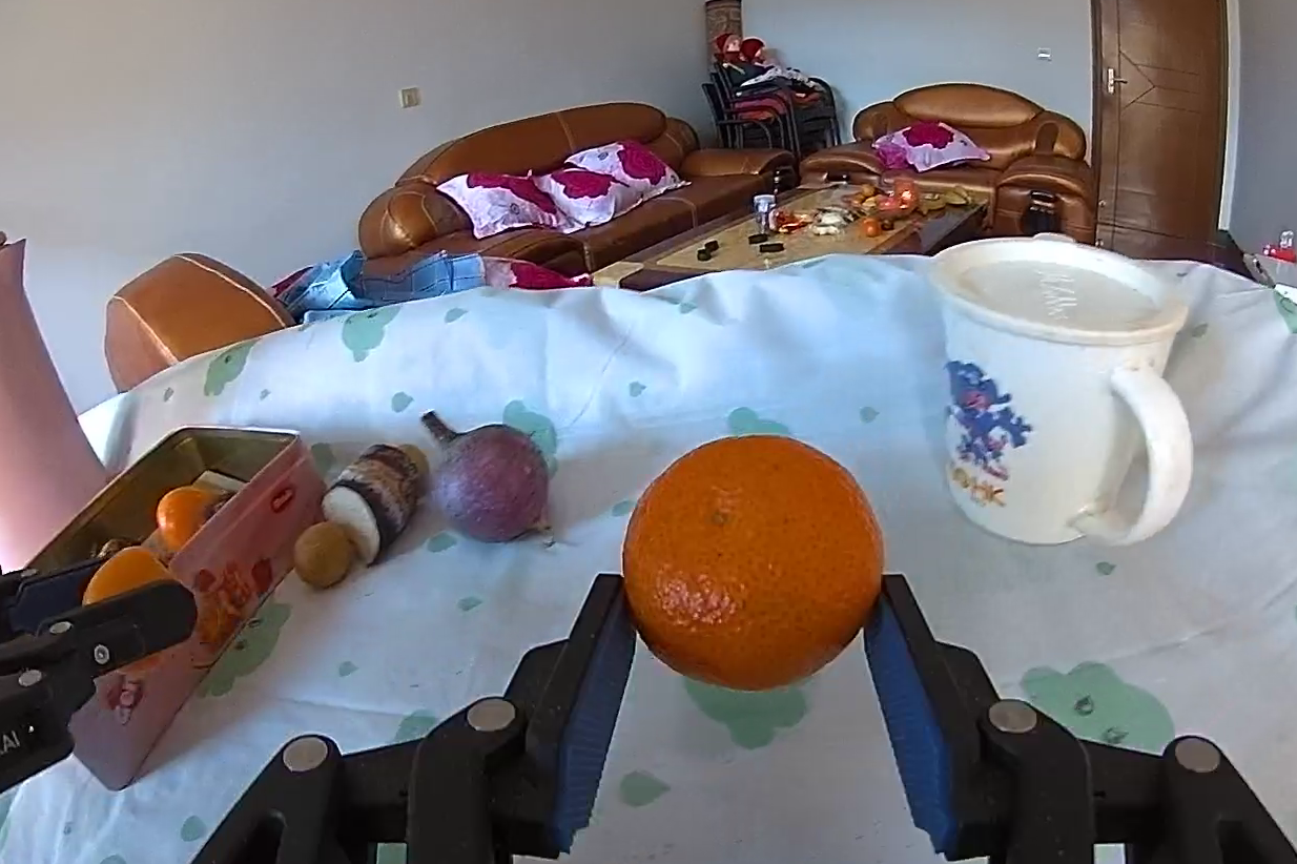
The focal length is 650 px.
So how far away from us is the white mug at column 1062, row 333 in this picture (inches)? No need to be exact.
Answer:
about 7 in
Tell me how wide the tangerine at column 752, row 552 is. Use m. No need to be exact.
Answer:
about 0.04 m
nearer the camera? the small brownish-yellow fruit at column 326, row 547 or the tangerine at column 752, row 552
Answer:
the tangerine
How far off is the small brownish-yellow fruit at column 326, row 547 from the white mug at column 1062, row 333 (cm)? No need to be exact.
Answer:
about 30 cm
